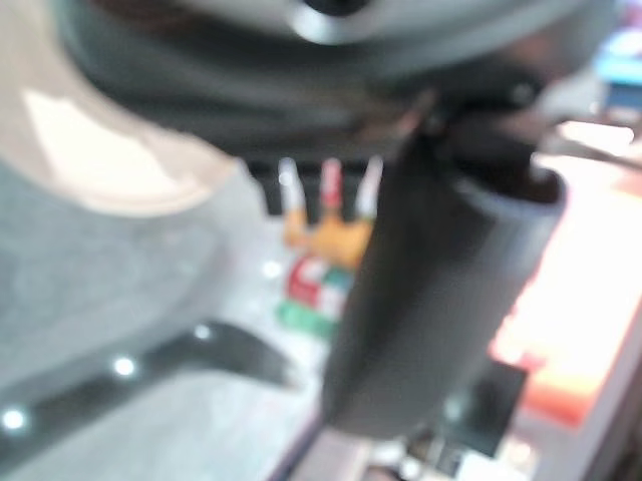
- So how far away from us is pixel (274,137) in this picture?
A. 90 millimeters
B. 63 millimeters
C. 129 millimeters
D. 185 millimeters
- B. 63 millimeters
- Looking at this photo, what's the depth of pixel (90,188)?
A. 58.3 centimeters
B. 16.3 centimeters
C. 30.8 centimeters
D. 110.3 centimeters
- B. 16.3 centimeters
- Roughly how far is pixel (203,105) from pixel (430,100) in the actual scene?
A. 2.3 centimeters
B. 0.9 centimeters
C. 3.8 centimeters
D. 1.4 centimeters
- C. 3.8 centimeters
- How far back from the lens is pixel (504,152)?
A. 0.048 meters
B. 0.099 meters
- A. 0.048 meters
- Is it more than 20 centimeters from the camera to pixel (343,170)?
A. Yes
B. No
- B. No
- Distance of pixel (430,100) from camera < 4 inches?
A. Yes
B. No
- A. Yes
